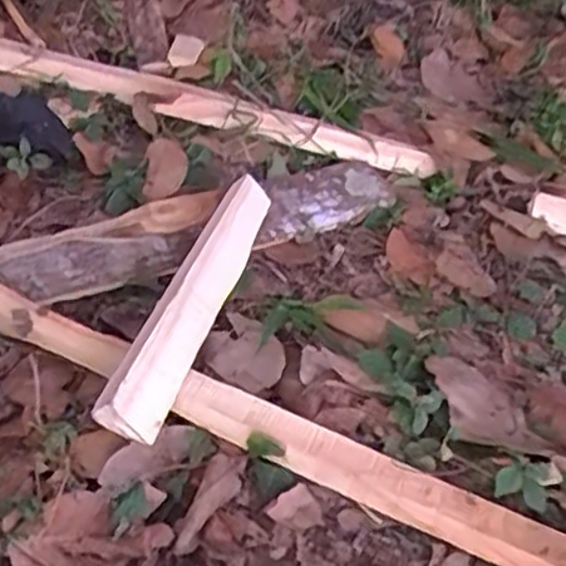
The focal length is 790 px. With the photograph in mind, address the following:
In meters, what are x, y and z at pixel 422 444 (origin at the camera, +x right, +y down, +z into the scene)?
(0.110, 0.128, 0.655)

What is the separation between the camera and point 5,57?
0.940m

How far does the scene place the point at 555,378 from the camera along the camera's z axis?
750mm

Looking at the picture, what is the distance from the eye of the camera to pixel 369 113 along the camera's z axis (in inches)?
41.00

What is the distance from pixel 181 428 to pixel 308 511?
4.70 inches

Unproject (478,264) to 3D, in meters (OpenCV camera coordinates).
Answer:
(0.209, -0.021, 0.867)

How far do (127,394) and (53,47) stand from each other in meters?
0.568

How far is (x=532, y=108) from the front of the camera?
3.533 ft

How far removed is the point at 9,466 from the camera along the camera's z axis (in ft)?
2.009

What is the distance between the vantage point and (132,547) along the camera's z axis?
57.7cm

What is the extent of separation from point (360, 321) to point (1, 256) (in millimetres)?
353

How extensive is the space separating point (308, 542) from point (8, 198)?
1.528 feet

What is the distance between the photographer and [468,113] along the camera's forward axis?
1083 millimetres

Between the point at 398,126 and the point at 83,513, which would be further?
the point at 398,126

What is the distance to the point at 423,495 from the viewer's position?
0.618 m

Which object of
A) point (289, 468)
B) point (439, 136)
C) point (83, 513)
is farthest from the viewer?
point (439, 136)

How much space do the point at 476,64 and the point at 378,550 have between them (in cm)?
80.3

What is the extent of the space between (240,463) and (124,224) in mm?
296

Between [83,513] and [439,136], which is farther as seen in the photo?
[439,136]

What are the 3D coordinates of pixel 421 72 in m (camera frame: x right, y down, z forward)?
(0.200, -0.306, 1.145)

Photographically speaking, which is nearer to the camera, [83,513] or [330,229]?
[83,513]

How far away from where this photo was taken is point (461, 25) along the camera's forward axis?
1.208m

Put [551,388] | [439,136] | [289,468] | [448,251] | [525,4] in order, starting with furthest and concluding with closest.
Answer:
[525,4], [439,136], [448,251], [551,388], [289,468]
